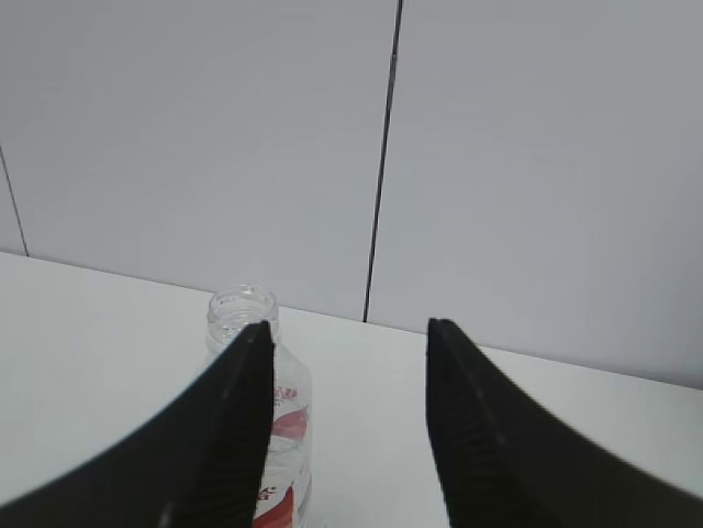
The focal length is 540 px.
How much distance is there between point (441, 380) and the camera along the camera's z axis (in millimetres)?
103

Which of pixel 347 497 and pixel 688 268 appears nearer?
pixel 347 497

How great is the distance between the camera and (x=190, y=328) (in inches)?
20.92

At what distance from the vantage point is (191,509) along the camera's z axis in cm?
6.3

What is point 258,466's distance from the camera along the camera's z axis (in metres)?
0.104

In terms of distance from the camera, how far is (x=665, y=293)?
47.9 centimetres

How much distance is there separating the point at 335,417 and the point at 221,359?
1.229 feet

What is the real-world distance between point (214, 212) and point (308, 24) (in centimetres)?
20.4

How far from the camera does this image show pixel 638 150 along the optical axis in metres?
0.416

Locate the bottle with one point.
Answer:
[288,422]

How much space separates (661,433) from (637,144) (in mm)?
250

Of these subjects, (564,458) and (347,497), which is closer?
(564,458)

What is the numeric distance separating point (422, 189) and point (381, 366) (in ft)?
0.564

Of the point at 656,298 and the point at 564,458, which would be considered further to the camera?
the point at 656,298

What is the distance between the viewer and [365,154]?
1.505 ft

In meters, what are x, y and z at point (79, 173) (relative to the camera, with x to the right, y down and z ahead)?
(-0.268, -0.069, 0.532)

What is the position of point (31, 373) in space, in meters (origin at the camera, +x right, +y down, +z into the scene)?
(-0.274, 0.110, 0.462)

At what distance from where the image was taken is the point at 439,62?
1.336ft
